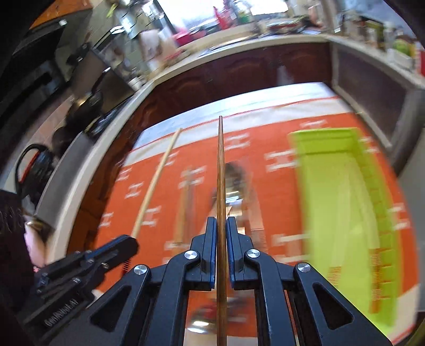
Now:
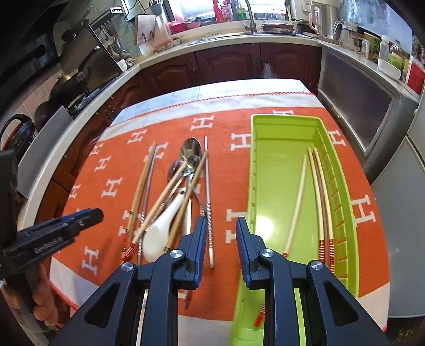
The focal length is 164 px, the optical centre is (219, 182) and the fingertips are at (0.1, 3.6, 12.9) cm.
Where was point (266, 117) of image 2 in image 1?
[305, 133]
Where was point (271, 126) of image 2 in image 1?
[311, 141]
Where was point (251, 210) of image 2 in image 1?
[309, 232]
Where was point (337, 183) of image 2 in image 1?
[380, 195]
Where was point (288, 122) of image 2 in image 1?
[325, 136]
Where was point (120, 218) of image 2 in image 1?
[163, 250]
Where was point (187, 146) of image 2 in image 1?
[228, 171]
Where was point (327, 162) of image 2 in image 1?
[366, 173]
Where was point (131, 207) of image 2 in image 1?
[173, 238]
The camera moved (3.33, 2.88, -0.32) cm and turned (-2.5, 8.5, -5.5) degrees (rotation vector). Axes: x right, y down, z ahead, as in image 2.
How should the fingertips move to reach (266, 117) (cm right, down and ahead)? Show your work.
In image 1: (305, 133)
Lens distortion: large, but it has little effect on this depth
Without the rotation = (305, 133) rotated by (2.5, -8.5, 5.5) degrees = (281, 136)
Disparity in y = 136 - 117 = 19 px
Pixels from centre = 136 - 182 = -46 px
Depth = (focal length × move down - pixels from centre × move ahead) / disparity = (164 × 2.88 - (-46) × (-0.32)) / 19 = (472.32 - 14.72) / 19 = 457.6 / 19 = 24.1 cm
Right of the camera ≈ 7.4 cm
Down from the camera ≈ -10.4 cm
Offset = (right, down, depth) - fingertips = (7.4, -10.4, 24.1) - (0.1, 3.6, 12.9) = (7.3, -14.0, 11.2) cm
Between the fingers? no
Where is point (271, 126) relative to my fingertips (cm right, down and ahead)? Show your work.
In image 1: (311, 141)
Lens distortion: large, but it has little effect on this depth
Without the rotation = (311, 141) rotated by (2.5, -8.5, 5.5) degrees = (286, 144)
Disparity in y = 144 - 126 = 18 px
Pixels from centre = 144 - 182 = -38 px
Depth = (focal length × move down - pixels from centre × move ahead) / disparity = (164 × 2.88 - (-38) × (-0.32)) / 18 = (472.32 - 12.16) / 18 = 460.16 / 18 = 25.6 cm
Right of the camera ≈ 8.7 cm
Down from the camera ≈ -9.6 cm
Offset = (right, down, depth) - fingertips = (8.7, -9.6, 25.6) - (0.1, 3.6, 12.9) = (8.6, -13.2, 12.7) cm
Between the fingers? no
